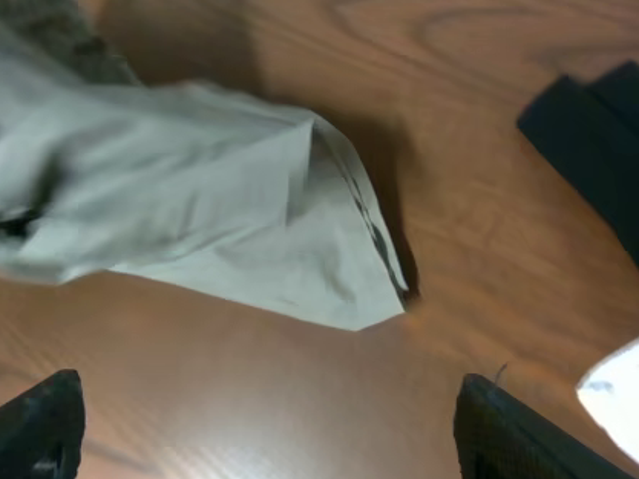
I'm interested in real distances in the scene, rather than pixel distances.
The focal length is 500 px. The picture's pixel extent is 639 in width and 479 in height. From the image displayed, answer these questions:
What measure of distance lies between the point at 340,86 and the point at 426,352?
0.236 metres

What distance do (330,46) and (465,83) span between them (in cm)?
12.6

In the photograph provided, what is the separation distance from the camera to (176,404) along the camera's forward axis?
385 millimetres

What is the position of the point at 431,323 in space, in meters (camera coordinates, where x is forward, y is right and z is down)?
(0.365, 0.079, 0.060)

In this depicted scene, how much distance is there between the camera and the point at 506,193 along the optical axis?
383mm

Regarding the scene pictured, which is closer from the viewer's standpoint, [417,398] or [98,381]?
[417,398]

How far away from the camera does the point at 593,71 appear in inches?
15.64

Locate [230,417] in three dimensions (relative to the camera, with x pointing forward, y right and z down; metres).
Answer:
(0.374, -0.068, 0.135)

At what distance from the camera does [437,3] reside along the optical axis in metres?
0.446

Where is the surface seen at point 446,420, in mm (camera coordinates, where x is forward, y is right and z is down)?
(344, 84, 121)

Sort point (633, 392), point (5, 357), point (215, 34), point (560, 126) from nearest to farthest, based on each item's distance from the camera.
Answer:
point (633, 392)
point (560, 126)
point (5, 357)
point (215, 34)

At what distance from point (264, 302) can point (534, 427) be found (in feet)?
1.063

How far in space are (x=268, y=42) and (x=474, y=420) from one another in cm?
45.0

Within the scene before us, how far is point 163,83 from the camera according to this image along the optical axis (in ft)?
1.597

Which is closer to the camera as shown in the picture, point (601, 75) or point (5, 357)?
point (601, 75)

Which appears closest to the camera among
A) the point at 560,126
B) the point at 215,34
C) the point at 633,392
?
the point at 633,392

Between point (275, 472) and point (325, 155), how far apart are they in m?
0.235

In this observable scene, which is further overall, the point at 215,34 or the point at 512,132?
the point at 215,34

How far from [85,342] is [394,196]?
0.957ft

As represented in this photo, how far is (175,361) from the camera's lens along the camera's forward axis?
39.6cm

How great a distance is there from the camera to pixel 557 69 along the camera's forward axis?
40.4 cm

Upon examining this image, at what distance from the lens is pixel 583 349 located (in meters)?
0.341

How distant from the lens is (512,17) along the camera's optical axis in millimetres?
426
